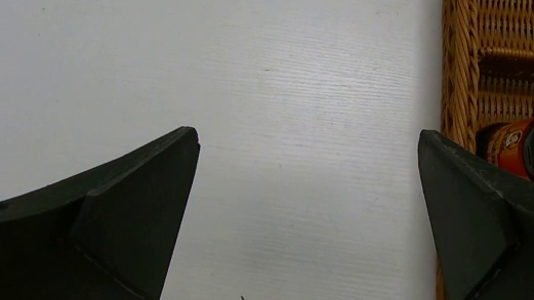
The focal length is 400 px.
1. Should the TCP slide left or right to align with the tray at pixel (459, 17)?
From what I can see, right.
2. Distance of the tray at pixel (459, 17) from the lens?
Estimated at 32.0 cm.
